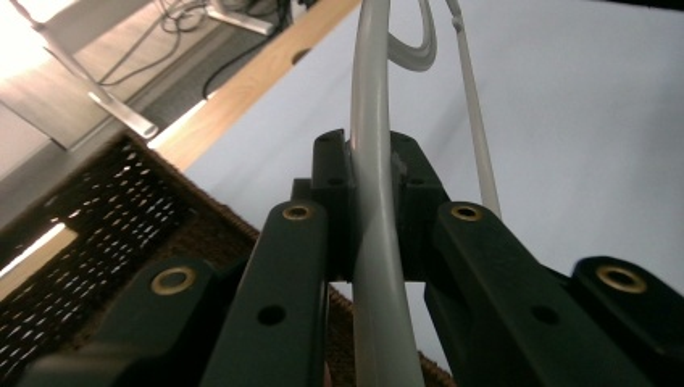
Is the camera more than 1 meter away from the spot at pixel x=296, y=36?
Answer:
nope
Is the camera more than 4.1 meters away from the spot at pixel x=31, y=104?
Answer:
nope
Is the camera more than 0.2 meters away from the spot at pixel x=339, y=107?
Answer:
yep
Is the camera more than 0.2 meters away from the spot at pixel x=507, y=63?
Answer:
yep
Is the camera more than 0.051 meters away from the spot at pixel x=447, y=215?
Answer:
yep
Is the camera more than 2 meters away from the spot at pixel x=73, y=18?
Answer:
nope
